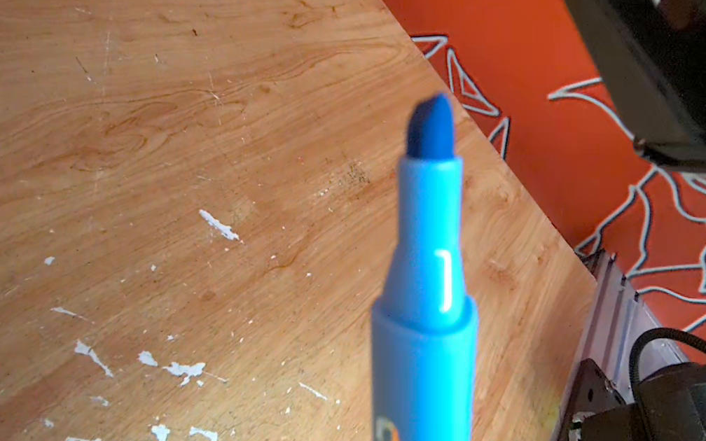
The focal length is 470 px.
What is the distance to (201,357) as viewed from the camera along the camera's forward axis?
0.269 m

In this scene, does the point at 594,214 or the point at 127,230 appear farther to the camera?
the point at 594,214

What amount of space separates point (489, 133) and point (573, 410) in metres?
0.385

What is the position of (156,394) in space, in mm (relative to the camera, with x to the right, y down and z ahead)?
(-98, 83, 248)

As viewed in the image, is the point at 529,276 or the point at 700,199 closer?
the point at 529,276

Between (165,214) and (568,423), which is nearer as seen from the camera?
(165,214)

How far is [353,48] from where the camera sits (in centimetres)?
51.2

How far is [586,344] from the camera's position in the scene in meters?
0.488

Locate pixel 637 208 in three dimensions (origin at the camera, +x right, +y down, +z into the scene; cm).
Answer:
(38.3, -1.5, 59.2)

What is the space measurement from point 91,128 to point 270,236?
120mm

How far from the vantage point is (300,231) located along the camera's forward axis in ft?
1.151

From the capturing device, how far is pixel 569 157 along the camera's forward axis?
62.2 centimetres

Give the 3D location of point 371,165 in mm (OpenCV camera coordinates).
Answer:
(20, -46, 435)

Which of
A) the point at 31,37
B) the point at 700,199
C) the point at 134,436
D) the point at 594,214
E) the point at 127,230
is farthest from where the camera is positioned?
the point at 594,214

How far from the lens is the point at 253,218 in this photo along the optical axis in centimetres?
33.4

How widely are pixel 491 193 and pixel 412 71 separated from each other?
16.5 cm

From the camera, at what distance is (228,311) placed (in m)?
0.290

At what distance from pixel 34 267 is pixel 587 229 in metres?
0.627

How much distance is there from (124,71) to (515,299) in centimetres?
37.4

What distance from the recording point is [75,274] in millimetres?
257

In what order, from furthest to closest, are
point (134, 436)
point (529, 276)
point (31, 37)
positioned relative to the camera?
point (529, 276) > point (31, 37) > point (134, 436)

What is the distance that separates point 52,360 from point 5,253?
0.178 feet

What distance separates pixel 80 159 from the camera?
0.952 ft
